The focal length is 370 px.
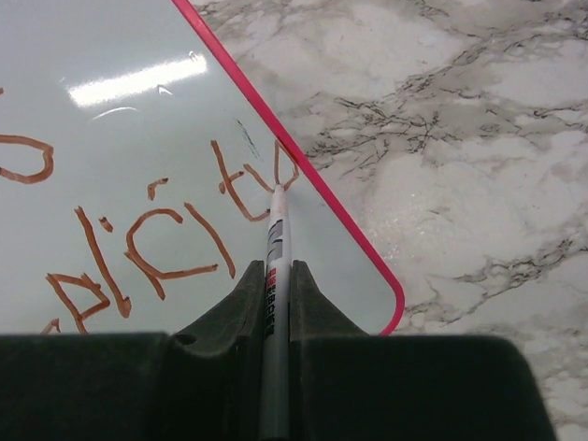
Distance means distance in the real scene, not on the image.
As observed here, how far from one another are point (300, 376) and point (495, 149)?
0.283m

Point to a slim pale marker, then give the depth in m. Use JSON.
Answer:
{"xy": [274, 231], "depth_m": 0.161}

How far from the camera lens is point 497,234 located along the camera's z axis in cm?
25.5

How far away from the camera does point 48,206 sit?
0.166 meters

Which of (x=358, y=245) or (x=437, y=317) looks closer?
(x=358, y=245)

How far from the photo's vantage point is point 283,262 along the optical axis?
14.0 cm

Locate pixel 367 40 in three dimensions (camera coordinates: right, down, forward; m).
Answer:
(0.059, -0.144, 0.292)

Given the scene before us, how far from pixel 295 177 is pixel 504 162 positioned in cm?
16.8

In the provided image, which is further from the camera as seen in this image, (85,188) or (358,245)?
(358,245)

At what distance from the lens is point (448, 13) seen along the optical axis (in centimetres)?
28.7

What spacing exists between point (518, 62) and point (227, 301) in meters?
0.292

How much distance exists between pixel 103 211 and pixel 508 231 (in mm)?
254

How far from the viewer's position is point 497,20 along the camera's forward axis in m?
0.281

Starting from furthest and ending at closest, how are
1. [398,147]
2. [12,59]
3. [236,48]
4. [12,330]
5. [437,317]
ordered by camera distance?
[236,48], [398,147], [437,317], [12,330], [12,59]

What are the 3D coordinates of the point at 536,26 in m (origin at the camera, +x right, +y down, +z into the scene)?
(0.185, -0.148, 0.276)

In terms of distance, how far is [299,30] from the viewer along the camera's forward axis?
0.988ft

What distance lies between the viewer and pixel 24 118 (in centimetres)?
15.5

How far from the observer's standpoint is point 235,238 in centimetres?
19.0
